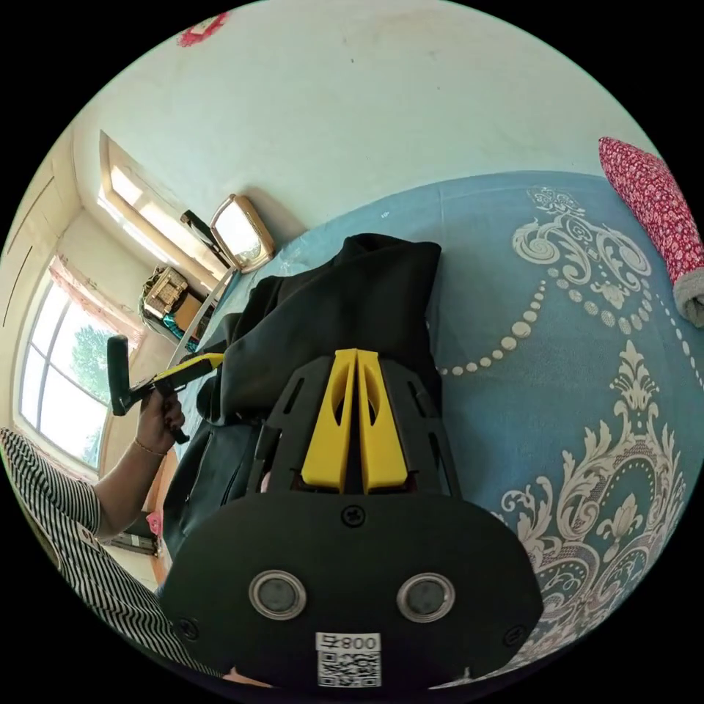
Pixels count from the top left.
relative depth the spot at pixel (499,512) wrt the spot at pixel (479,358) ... -3.3in
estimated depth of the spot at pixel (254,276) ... 37.2in
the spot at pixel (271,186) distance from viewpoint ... 24.8in
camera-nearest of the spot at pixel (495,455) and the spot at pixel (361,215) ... the spot at pixel (495,455)
